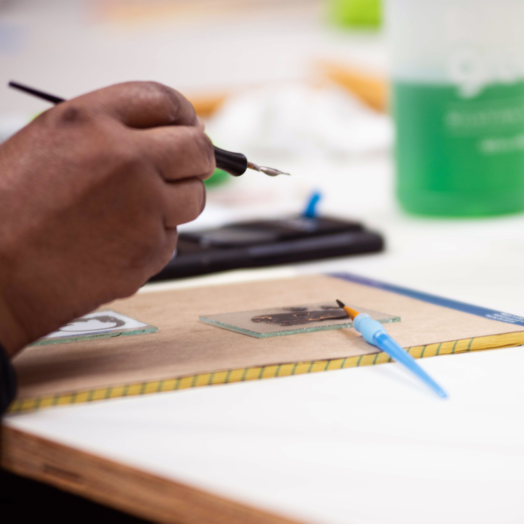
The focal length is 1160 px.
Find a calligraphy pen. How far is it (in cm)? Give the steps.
Location: (220, 155)
Endpoints: (8, 84), (287, 174)
Span in the image = √((287 - 8)² + (174 - 84)²) = 293 px
Physical span ≈ 15.5 cm
Depth = focal length × physical span / span in the image = 1160 × 15.5 / 293 = 61.4 cm
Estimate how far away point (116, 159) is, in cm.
55.7
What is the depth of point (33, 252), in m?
0.556
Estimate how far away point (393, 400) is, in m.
0.544
